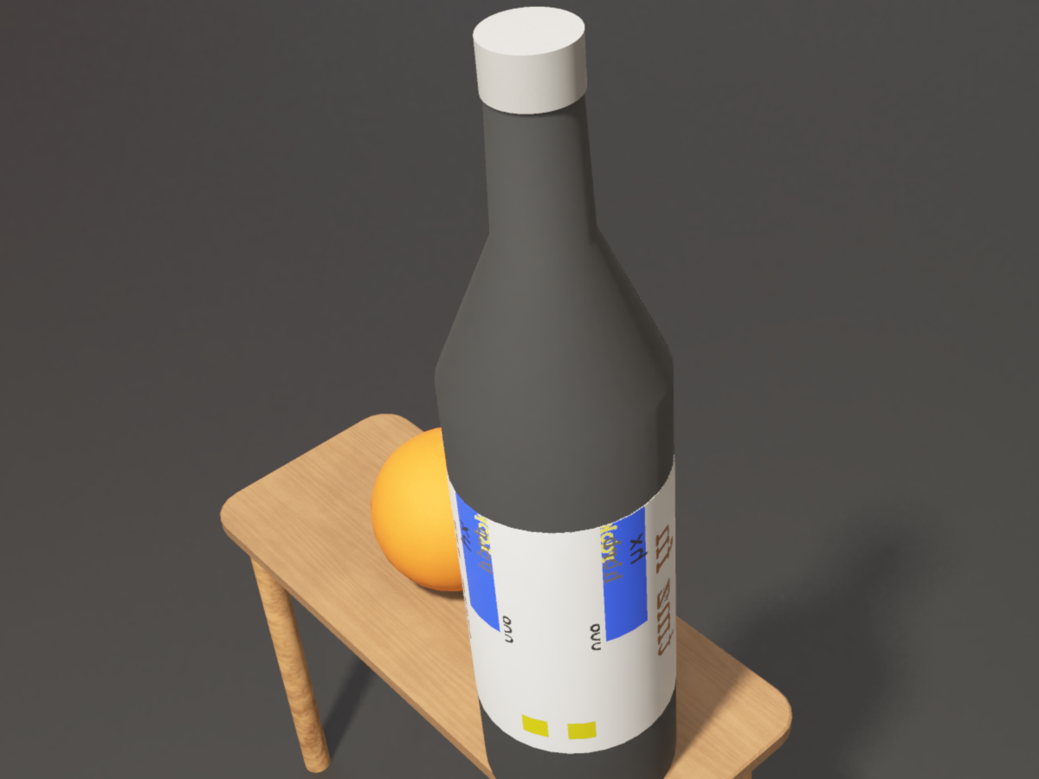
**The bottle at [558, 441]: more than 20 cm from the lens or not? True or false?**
True.

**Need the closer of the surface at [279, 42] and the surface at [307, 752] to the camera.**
surface at [307, 752]

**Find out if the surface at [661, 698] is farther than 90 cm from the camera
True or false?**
False.

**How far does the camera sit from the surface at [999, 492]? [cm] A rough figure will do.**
93

